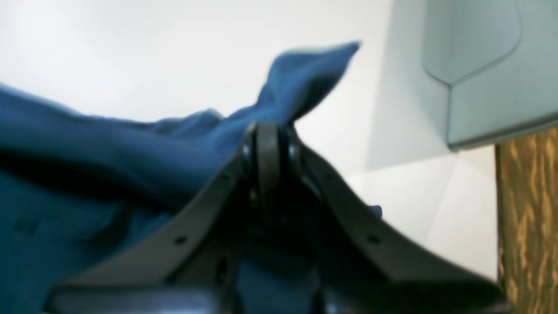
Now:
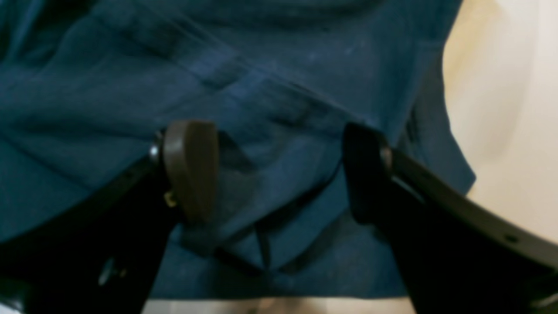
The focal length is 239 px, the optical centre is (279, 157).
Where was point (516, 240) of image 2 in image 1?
on the gripper
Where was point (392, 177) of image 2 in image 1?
on the gripper
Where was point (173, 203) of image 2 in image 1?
on the gripper
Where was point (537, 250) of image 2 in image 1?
on the gripper
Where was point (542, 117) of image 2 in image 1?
out of view
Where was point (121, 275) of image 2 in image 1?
on the gripper
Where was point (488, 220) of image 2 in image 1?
on the gripper
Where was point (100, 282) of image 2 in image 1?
on the gripper
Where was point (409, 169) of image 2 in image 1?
on the gripper
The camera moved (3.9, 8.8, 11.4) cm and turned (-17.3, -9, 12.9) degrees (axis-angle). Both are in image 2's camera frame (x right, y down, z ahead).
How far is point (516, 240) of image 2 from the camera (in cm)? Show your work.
Same point in image 1: it moves with the camera, so can't triangulate
Estimated depth: about 4.9 cm
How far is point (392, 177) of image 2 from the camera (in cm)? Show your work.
Same point in image 1: it moves with the camera, so can't triangulate
Estimated depth: about 7.4 cm
